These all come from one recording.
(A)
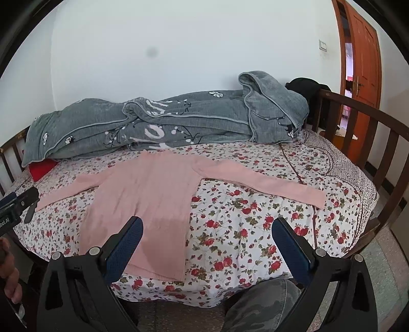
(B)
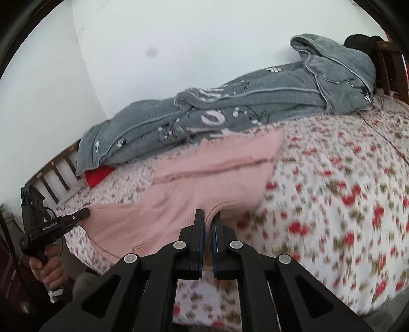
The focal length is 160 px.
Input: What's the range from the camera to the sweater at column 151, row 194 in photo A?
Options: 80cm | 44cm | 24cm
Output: 44cm
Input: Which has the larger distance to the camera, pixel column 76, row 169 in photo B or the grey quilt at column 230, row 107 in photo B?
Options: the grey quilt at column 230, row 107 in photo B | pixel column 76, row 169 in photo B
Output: pixel column 76, row 169 in photo B
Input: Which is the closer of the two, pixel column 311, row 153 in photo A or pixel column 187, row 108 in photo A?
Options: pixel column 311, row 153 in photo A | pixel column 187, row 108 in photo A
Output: pixel column 311, row 153 in photo A
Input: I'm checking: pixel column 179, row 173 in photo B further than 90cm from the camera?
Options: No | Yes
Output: No
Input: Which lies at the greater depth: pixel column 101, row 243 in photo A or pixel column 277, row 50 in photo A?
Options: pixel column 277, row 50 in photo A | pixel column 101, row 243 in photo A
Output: pixel column 277, row 50 in photo A
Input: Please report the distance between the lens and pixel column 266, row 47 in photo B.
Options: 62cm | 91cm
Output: 62cm
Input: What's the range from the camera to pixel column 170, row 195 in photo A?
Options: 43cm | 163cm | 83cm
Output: 43cm
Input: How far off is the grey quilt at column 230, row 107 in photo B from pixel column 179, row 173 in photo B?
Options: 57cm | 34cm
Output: 34cm
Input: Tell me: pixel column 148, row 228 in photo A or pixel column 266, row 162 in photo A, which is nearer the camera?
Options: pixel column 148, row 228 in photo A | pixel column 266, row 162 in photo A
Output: pixel column 148, row 228 in photo A
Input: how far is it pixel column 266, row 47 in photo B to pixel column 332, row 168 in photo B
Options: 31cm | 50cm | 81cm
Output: 81cm
